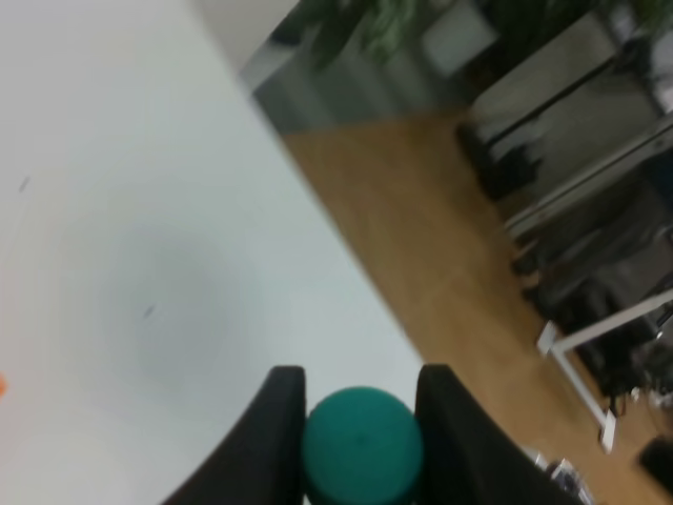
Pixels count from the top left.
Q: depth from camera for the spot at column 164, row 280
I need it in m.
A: 0.505
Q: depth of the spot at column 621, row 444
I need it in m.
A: 3.387
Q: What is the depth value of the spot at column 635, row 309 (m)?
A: 3.162
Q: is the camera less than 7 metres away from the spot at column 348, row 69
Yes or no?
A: yes
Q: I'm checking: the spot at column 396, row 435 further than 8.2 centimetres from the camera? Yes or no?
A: yes
